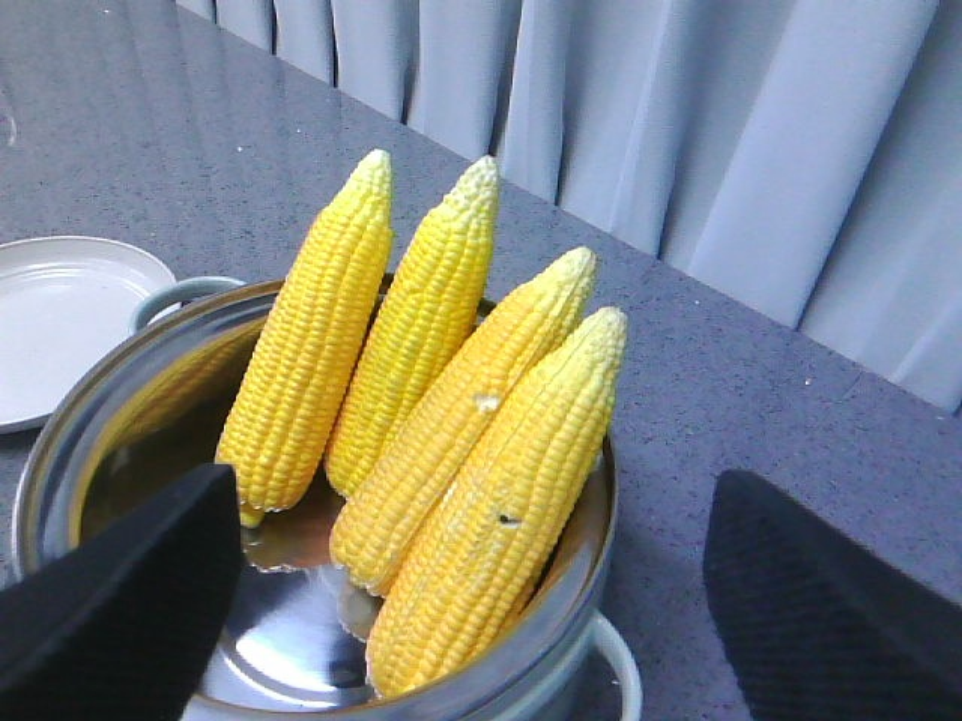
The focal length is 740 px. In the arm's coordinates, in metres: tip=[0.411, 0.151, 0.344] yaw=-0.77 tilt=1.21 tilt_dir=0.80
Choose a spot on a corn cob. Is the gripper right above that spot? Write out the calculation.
Corn cob: pixel (429, 308)
Going straight down, the gripper lands: below the image
Error right in the image ≈ -0.020 m
Error up in the image ≈ 0.195 m
Image right, in the arm's axes = (cos(yaw), sin(yaw)) = (cos(-0.77), sin(-0.77)) = (0.718, -0.696)
Image up, in the arm's axes = (-sin(yaw), cos(yaw)) = (0.696, 0.718)
Move = error right * image right + error up * image up = -0.020 * (0.718, -0.696) + 0.195 * (0.696, 0.718) = (0.121, 0.154) m
Goal = tip + move = (0.411, 0.151) + (0.121, 0.154) = (0.532, 0.305) m
Distance to move = sqrt(0.121^2 + 0.154^2) = 0.196 m
Lined up (within 0.02 m)? 0.196 >= 0.02, so no
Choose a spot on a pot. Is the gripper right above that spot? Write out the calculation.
Pot: pixel (142, 419)
Going straight down, the gripper lands: below the image
Error right in the image ≈ -0.152 m
Error up in the image ≈ 0.163 m
Image right, in the arm's axes = (cos(yaw), sin(yaw)) = (cos(-0.77), sin(-0.77)) = (0.718, -0.696)
Image up, in the arm's axes = (-sin(yaw), cos(yaw)) = (0.696, 0.718)
Move = error right * image right + error up * image up = -0.152 * (0.718, -0.696) + 0.163 * (0.696, 0.718) = (0.004, 0.223) m
Goal = tip + move = (0.411, 0.151) + (0.004, 0.223) = (0.415, 0.374) m
Distance to move = sqrt(0.004^2 + 0.223^2) = 0.223 m
Lined up (within 0.02 m)? 0.223 >= 0.02, so no
